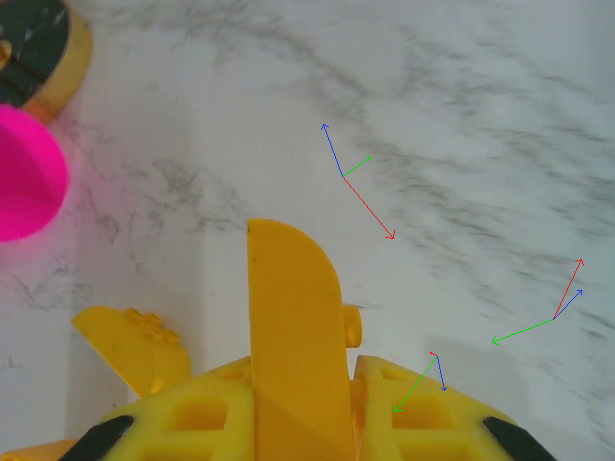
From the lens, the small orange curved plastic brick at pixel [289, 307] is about 0.08 meters away.
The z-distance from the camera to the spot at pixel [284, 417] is 0.07 meters.
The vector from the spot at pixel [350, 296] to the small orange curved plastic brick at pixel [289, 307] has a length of 0.12 meters.
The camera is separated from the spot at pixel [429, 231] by 0.19 meters.
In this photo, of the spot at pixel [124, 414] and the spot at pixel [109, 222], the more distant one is the spot at pixel [109, 222].
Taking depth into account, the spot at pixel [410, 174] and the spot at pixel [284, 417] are 0.17 meters apart.
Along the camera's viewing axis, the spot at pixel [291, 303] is 0.08 meters out.
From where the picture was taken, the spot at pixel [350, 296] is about 0.19 meters away.
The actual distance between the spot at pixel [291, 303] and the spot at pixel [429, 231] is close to 0.14 meters.
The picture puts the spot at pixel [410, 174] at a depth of 0.21 meters.
